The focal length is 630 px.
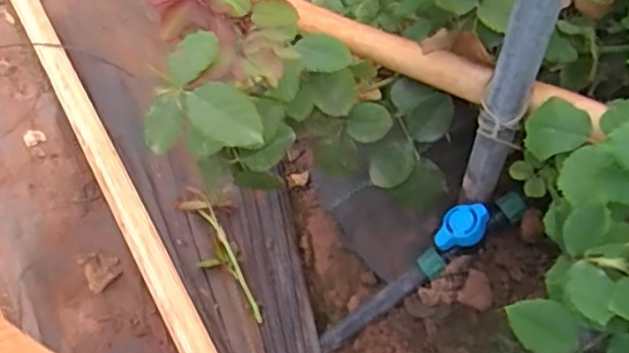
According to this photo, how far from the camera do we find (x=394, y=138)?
19.55 inches

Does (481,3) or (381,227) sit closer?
(481,3)

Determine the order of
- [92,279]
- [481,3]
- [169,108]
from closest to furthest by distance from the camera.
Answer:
[169,108] < [481,3] < [92,279]

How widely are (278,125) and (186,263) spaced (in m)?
0.243

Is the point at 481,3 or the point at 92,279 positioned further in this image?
the point at 92,279

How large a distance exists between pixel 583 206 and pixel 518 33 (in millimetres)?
108

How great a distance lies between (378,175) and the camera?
510 mm

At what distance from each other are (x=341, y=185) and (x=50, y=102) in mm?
373

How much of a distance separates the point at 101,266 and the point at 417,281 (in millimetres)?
317

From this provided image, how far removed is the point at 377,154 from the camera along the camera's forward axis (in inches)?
19.86

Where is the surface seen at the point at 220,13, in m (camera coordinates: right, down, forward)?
(-0.055, -0.095, 0.366)

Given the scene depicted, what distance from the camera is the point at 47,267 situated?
0.630 m

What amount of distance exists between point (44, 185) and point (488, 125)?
481 mm

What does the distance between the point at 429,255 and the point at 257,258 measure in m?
0.174

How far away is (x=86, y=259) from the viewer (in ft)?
2.070

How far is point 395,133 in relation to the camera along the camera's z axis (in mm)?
495

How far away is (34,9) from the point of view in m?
0.777

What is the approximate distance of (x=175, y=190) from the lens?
0.638 meters

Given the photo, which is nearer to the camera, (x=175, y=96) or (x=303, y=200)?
(x=175, y=96)

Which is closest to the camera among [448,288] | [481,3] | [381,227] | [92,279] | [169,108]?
[169,108]

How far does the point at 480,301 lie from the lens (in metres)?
0.503

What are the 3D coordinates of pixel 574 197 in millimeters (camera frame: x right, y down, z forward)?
(128, 10, 310)

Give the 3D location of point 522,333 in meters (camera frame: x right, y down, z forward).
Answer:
(0.107, 0.080, 0.322)
